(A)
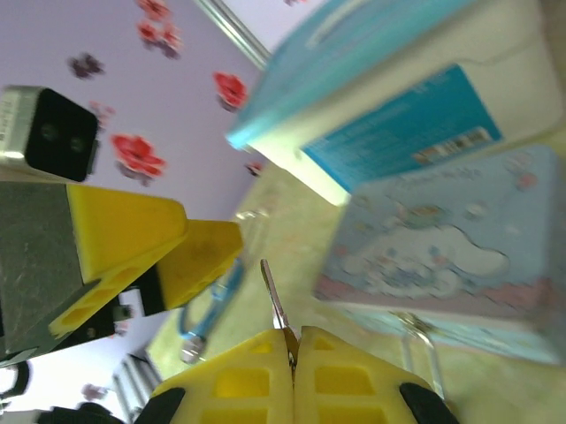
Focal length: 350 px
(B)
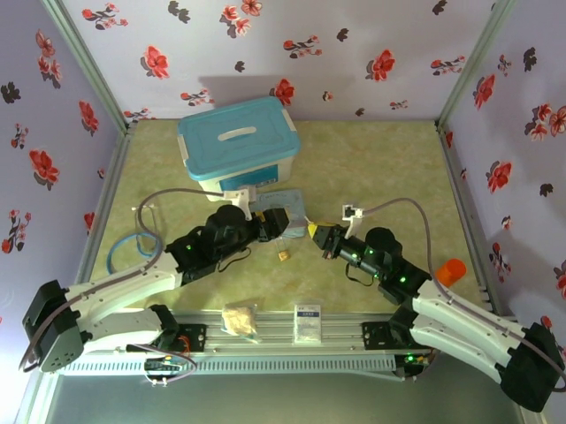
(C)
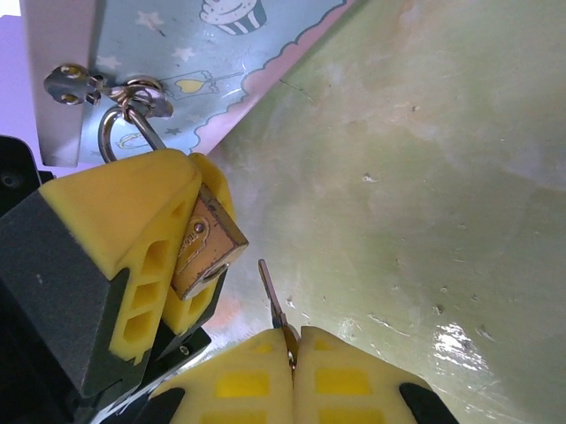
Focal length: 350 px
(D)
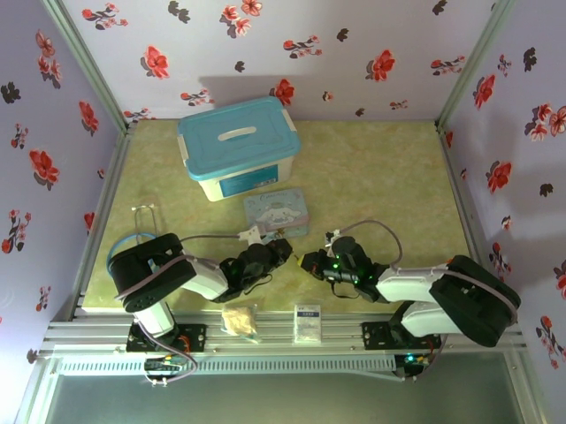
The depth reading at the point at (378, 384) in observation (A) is 0.064 m.
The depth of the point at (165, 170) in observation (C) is 0.099 m.
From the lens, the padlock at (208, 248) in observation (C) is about 0.103 m away.
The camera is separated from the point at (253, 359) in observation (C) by 0.075 m.
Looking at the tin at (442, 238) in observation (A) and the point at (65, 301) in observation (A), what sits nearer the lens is the point at (65, 301) in observation (A).
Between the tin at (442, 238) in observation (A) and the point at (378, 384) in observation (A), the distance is 0.202 m.
